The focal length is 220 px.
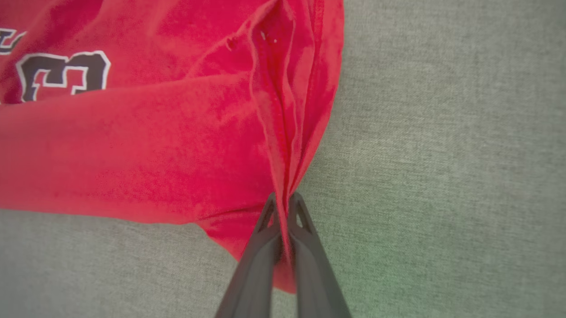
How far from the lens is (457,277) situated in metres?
0.103

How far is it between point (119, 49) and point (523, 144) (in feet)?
0.782

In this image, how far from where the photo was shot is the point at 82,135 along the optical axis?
0.135 meters

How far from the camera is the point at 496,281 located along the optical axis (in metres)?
0.100

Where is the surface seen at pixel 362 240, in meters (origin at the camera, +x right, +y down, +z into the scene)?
(0.040, 0.041, 0.111)

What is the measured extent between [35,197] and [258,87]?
6.68 inches

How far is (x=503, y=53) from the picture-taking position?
0.361 ft

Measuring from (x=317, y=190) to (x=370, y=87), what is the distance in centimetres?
6.1

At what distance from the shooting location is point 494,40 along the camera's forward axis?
0.366 ft

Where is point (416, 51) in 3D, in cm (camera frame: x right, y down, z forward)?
(7.1, -5.7, 11.6)

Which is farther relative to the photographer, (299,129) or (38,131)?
(38,131)

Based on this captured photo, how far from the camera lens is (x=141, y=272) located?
0.134 metres

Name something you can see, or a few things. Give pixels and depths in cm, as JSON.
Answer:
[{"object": "garment", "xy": [151, 155], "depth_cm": 12.7}]

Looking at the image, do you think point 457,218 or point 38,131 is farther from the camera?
point 38,131

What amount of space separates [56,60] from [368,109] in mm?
216

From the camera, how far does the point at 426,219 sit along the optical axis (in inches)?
4.21

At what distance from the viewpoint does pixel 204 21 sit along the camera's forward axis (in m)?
0.132
